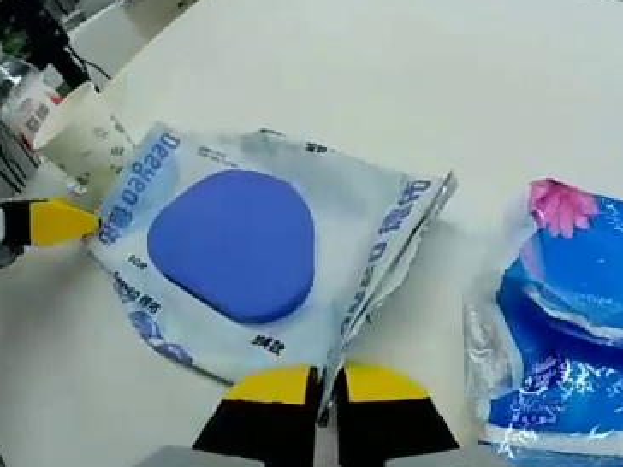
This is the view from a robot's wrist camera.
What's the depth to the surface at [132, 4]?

364.8 centimeters.

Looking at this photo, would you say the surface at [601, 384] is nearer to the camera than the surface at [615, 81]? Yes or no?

Yes.

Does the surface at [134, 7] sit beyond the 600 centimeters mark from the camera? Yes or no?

No.

